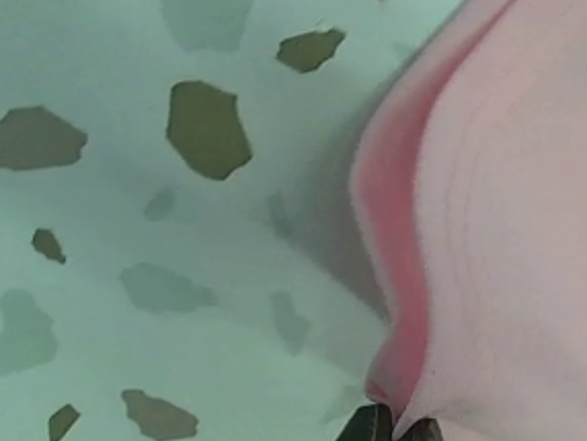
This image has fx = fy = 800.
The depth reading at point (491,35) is 165 mm.
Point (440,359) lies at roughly 197 mm from the camera.
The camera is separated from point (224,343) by 190 mm.
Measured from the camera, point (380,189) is 177 mm away.
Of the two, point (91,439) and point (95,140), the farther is point (91,439).
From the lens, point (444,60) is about 166 mm away.
